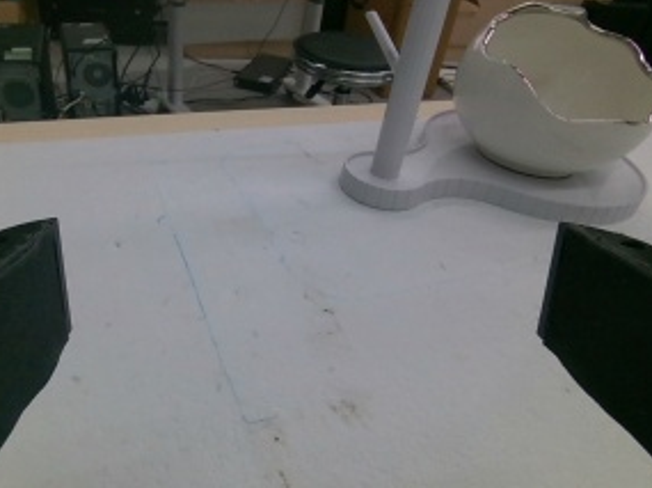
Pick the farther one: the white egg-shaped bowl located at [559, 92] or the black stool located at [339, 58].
the black stool
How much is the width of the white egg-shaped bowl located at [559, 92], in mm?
124 mm
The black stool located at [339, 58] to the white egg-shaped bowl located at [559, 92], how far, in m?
0.925 m
